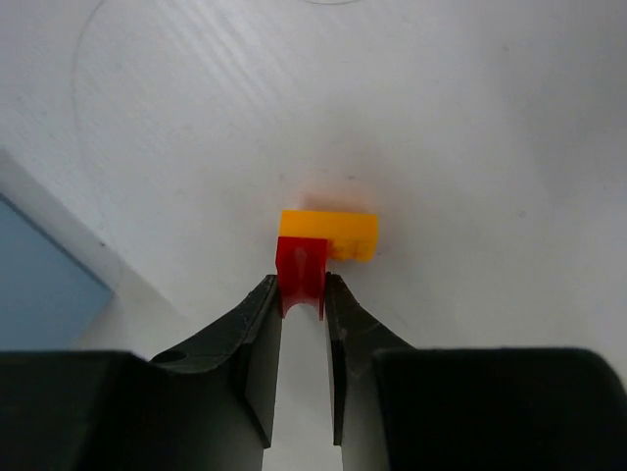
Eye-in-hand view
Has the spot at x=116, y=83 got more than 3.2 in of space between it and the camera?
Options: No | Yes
Yes
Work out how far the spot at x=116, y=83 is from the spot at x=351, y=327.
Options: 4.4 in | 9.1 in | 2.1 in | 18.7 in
4.4 in
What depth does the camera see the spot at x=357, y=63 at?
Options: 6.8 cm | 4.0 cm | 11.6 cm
11.6 cm
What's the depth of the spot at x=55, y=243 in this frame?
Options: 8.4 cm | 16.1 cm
16.1 cm
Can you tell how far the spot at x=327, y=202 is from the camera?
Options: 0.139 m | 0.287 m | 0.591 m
0.139 m
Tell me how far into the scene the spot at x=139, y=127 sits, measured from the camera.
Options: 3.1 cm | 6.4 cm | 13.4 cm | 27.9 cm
13.4 cm
